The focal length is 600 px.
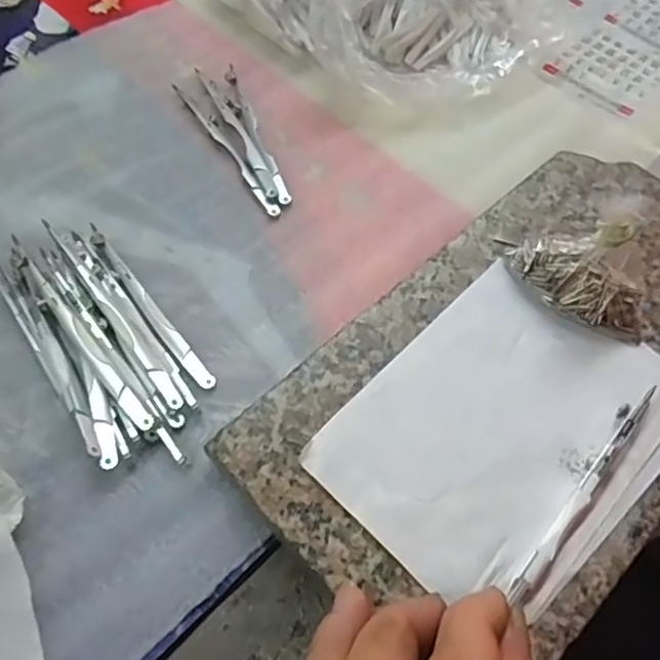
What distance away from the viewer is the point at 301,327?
278mm

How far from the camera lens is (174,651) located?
0.710 feet

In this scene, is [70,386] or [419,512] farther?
[70,386]

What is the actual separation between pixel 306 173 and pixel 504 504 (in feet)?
0.65

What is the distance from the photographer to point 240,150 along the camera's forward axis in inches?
12.82

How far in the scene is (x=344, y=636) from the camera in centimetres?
17.7

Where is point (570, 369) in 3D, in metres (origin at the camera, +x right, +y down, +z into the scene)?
(0.096, 0.016, 0.241)

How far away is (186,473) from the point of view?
242 mm

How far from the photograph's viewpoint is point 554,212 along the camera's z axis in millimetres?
281

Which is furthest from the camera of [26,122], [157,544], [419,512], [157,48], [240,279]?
[157,48]

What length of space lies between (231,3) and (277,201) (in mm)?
150

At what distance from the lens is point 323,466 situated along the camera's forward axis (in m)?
0.21

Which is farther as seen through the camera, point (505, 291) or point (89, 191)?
point (89, 191)

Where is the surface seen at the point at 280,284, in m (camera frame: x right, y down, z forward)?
(-0.024, -0.022, 0.290)

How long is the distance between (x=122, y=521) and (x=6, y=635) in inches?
2.02

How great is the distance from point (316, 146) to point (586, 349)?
0.18 meters

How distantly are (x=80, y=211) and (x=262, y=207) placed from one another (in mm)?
92

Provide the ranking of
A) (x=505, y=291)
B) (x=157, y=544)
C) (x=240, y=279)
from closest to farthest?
(x=157, y=544) → (x=505, y=291) → (x=240, y=279)

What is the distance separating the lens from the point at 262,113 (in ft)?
1.13

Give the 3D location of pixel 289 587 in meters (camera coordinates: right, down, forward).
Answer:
(-0.015, 0.097, 0.228)

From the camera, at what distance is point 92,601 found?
21.9 centimetres

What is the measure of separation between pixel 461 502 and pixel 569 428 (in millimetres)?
52

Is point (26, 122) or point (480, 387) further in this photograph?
point (26, 122)
